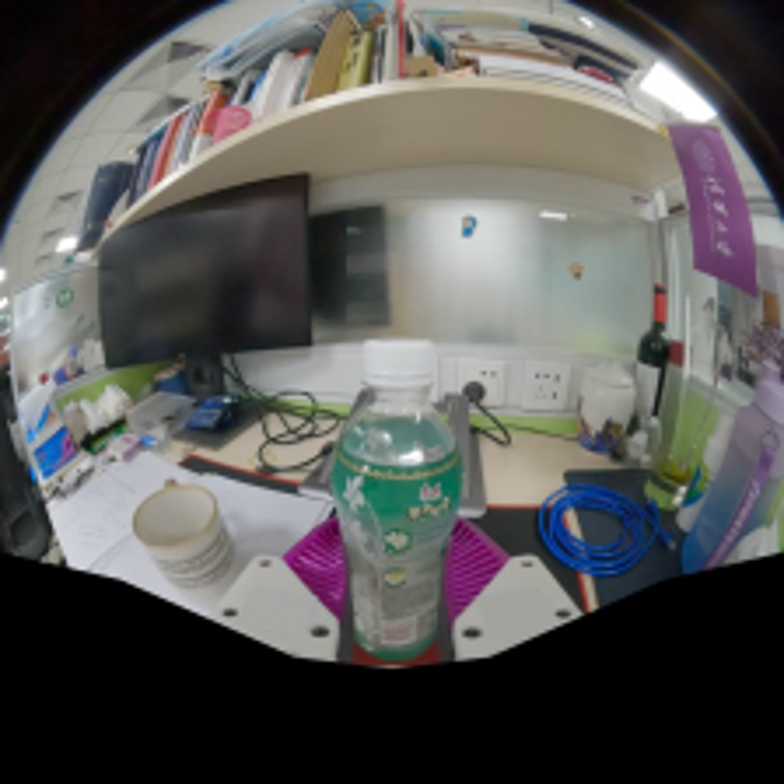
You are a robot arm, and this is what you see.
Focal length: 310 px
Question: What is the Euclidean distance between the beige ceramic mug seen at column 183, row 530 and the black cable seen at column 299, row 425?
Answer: 338 mm

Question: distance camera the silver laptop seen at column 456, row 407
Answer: 437 mm

